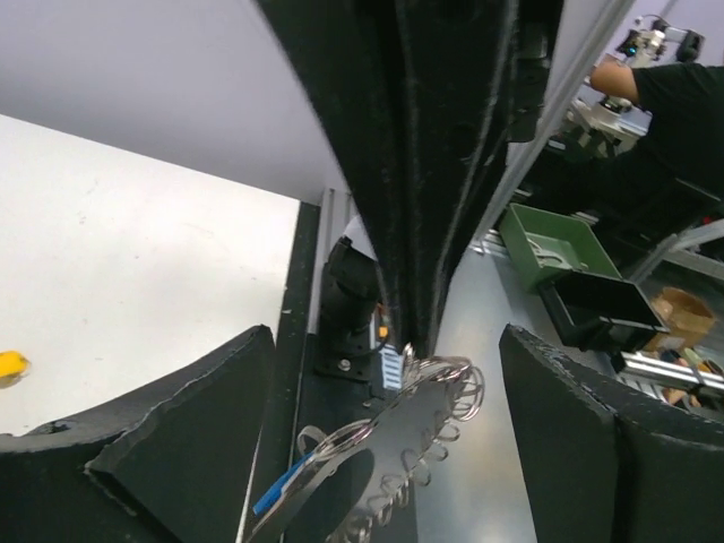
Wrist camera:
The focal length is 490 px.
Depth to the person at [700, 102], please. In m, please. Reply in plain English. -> The person at [700, 102] lies at roughly 1.462 m from the camera.
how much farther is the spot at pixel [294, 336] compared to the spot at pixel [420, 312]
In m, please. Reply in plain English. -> Taking the spot at pixel [420, 312] as the reference, the spot at pixel [294, 336] is farther away by 0.451 m.
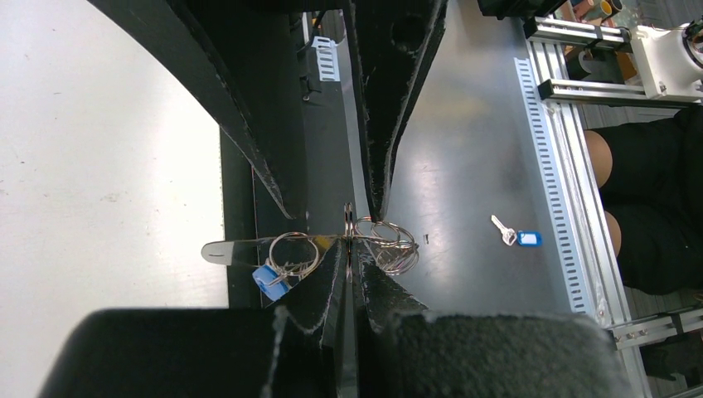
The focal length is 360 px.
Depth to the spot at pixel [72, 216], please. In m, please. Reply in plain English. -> The spot at pixel [72, 216] lies at roughly 0.374 m from the camera.
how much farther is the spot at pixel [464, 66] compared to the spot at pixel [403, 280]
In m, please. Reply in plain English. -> Taking the spot at pixel [403, 280] as the reference, the spot at pixel [464, 66] is farther away by 0.134 m.
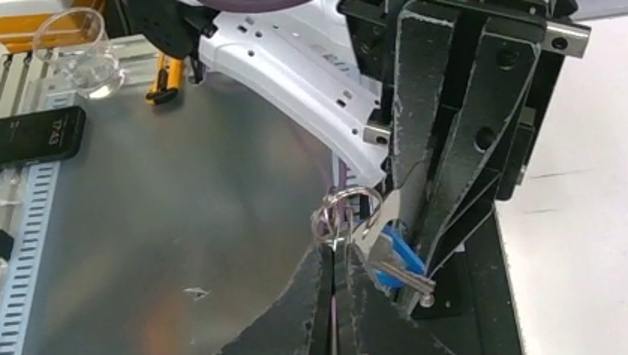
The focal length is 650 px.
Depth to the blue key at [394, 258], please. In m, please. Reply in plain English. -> The blue key at [394, 258] lies at roughly 0.259 m from the camera.
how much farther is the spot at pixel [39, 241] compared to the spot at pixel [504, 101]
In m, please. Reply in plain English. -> Taking the spot at pixel [504, 101] as the reference, the spot at pixel [39, 241] is farther away by 0.505 m.
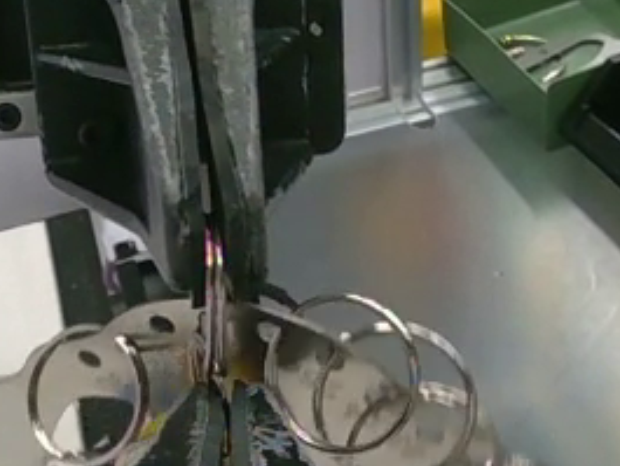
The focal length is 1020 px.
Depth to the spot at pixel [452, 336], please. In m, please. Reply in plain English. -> The spot at pixel [452, 336] lies at roughly 0.698 m from the camera.
